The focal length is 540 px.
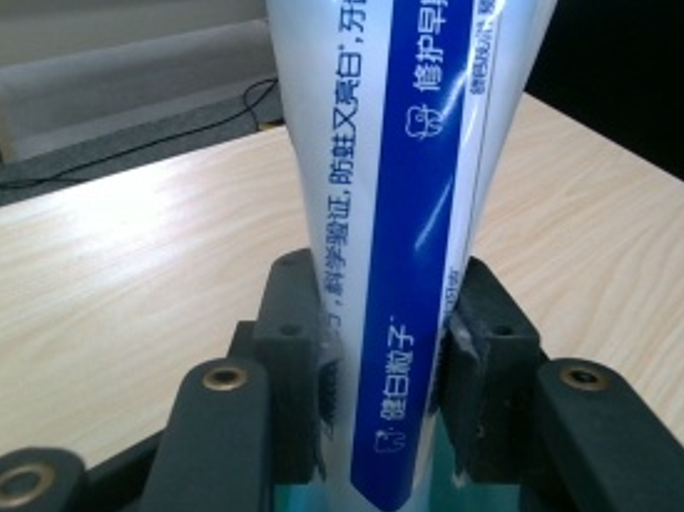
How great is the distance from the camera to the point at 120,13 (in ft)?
4.55

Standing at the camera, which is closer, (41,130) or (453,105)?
(453,105)

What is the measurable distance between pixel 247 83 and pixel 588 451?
2.06m

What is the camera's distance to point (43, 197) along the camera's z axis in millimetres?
310

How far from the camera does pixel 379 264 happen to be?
77mm

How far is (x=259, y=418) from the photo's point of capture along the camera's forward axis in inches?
2.45

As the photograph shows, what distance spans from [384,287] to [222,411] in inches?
1.14

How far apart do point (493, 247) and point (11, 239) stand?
0.28 meters

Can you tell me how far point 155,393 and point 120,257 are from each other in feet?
0.29

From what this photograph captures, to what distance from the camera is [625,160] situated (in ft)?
1.50

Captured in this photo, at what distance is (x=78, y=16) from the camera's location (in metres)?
1.31

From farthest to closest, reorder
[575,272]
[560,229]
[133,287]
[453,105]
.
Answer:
[560,229] → [575,272] → [133,287] → [453,105]

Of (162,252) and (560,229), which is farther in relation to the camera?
(560,229)

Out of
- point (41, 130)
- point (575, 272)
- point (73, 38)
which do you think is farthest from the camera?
point (41, 130)

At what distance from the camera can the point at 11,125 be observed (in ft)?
4.95

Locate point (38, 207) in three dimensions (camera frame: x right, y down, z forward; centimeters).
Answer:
(-17.6, -2.8, 30.4)

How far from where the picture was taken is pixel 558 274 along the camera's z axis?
1.105 feet

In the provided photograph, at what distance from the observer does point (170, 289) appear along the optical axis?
0.910ft

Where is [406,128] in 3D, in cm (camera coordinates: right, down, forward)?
(0.8, -1.7, 7.1)

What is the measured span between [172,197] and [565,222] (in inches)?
10.39

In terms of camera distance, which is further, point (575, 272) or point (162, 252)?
point (575, 272)

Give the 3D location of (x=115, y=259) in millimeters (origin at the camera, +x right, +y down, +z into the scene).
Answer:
(-122, 2, 285)

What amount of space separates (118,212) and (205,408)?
27.7 centimetres
